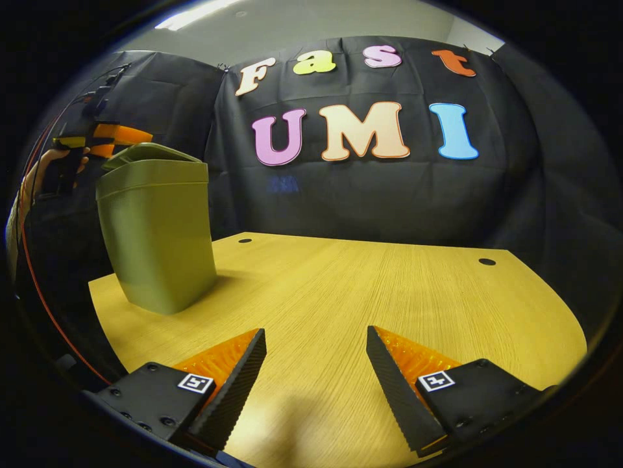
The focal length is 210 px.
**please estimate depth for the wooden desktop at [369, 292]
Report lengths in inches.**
I'd estimate 14.8 inches.

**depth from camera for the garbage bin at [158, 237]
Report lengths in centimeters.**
It's about 27.6 centimeters away.

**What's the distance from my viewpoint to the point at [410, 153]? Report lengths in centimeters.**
Looks like 68.6 centimeters.

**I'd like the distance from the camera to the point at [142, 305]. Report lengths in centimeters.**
30.3 centimeters or so.

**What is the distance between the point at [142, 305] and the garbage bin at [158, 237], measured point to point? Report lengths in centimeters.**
approx 18.3 centimeters

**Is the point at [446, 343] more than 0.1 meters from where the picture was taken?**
yes

